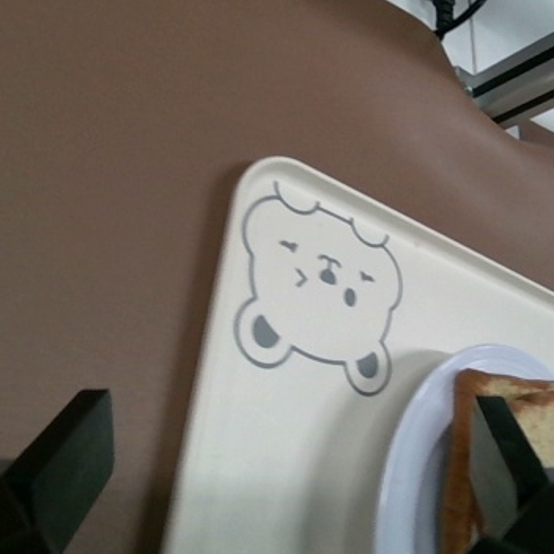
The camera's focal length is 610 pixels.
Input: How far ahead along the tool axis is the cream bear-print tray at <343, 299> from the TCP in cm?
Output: 18.1 centimeters
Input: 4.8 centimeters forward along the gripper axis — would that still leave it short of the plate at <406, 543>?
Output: yes
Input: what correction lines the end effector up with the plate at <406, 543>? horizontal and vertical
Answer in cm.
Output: right 4.5 centimeters, down 10.9 centimeters
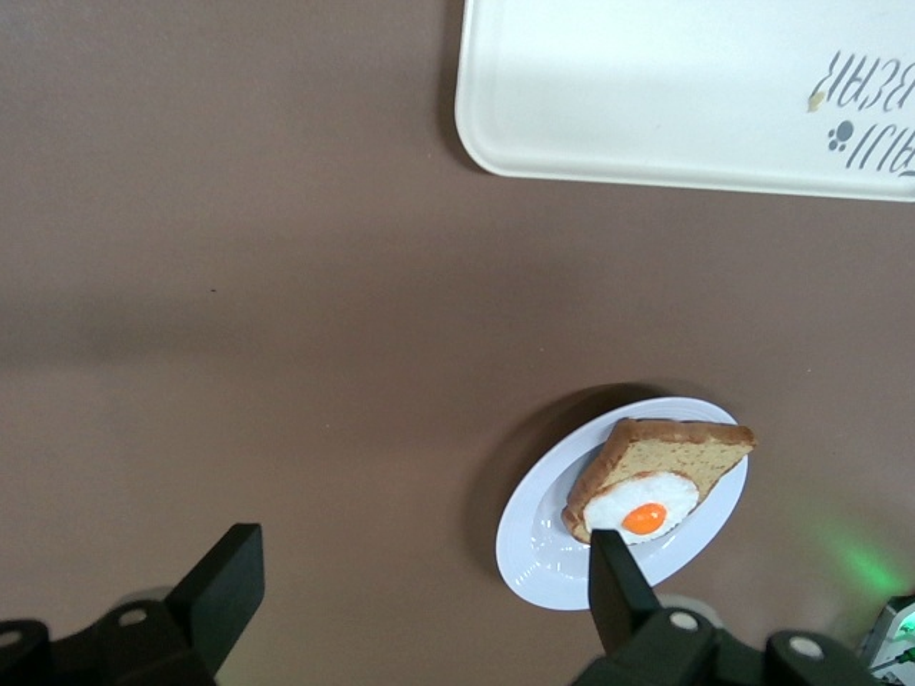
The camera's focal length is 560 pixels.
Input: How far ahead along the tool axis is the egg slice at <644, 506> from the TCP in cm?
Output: 25.0 centimeters
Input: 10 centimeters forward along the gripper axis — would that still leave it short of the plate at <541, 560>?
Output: yes
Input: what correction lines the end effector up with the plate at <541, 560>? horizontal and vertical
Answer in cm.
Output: right 7.4 centimeters, down 13.4 centimeters
